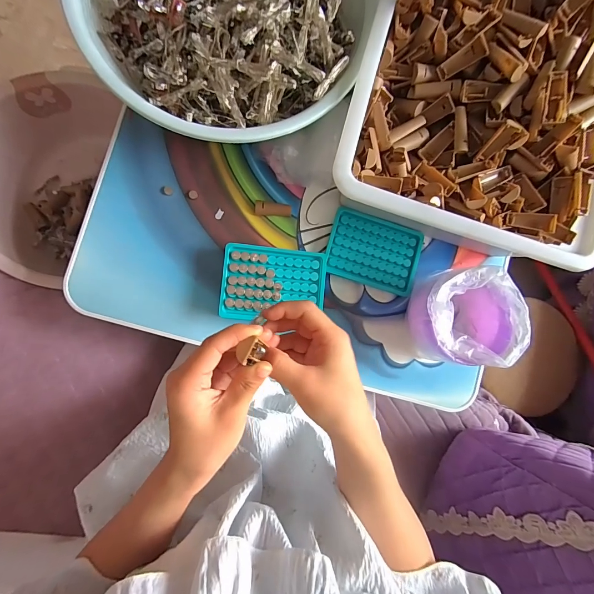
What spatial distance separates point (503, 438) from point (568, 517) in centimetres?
11.5

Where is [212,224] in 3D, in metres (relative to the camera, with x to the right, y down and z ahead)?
(-0.115, -0.099, 0.436)

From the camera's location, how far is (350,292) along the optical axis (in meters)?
0.45

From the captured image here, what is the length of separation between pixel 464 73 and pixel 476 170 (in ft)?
0.35

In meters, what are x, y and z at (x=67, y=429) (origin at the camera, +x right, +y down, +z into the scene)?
(-0.328, 0.190, 0.456)

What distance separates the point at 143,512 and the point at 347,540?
6.32 inches

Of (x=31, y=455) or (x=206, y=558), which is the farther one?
(x=31, y=455)

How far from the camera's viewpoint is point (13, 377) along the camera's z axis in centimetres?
44.4

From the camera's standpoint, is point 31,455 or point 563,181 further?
point 31,455

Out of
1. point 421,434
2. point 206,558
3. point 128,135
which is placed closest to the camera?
point 206,558

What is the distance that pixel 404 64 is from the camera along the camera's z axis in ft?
1.21

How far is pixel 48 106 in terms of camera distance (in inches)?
20.19

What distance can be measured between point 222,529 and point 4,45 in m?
1.31

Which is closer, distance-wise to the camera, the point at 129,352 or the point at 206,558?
the point at 206,558

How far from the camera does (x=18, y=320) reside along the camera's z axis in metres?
0.46

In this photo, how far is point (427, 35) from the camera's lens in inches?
13.89

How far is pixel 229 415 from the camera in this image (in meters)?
0.23

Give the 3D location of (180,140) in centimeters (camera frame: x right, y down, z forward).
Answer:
(-15.7, -21.2, 42.9)

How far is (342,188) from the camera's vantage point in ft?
1.10

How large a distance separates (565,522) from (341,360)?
309 mm

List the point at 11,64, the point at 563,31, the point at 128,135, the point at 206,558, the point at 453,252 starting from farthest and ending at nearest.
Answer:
1. the point at 11,64
2. the point at 453,252
3. the point at 128,135
4. the point at 563,31
5. the point at 206,558

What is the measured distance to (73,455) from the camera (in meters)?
0.45

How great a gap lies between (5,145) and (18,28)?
695 mm
